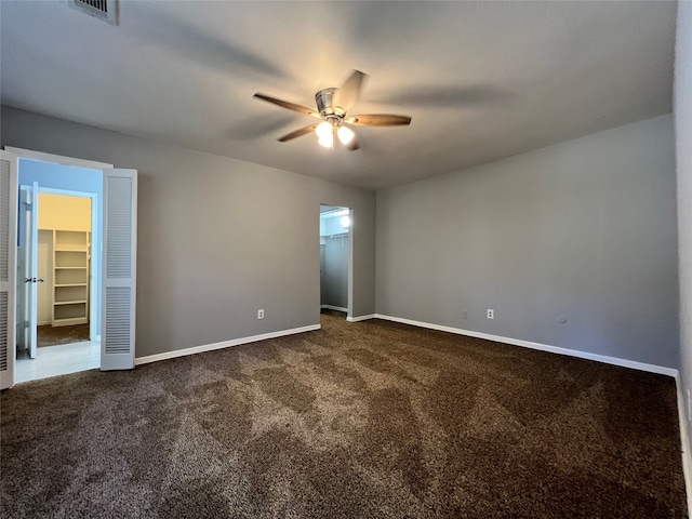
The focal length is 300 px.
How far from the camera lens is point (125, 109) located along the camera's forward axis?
2.64 meters

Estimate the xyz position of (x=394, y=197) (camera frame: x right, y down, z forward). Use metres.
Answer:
(0.89, -1.15, 5.45)

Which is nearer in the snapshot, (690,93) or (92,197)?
(690,93)

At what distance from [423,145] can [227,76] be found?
2.19 m

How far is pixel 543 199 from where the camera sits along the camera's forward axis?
3.65m

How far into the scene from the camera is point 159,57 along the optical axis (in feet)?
6.54

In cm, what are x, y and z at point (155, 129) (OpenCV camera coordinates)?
(-196, -134, 303)

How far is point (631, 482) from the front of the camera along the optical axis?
1.51 metres

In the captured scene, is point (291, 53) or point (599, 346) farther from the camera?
point (599, 346)

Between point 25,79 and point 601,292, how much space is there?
5545 mm

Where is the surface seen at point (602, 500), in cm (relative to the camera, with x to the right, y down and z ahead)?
(122, 114, 140)

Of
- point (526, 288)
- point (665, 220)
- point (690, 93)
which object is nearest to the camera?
point (690, 93)

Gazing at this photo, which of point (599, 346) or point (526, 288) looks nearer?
point (599, 346)

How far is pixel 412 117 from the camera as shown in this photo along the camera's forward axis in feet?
9.06

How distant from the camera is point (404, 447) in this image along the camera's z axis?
5.86 ft

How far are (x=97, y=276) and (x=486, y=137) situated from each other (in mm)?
5270

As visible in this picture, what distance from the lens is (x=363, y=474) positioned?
5.13ft

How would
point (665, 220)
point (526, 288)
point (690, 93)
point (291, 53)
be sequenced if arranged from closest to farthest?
1. point (690, 93)
2. point (291, 53)
3. point (665, 220)
4. point (526, 288)

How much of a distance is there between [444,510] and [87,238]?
6622 mm

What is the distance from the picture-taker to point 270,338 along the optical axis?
13.8 ft

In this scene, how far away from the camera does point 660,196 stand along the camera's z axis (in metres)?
2.89

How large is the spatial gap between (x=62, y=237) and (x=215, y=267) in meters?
3.53

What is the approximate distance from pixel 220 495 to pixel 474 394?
199cm
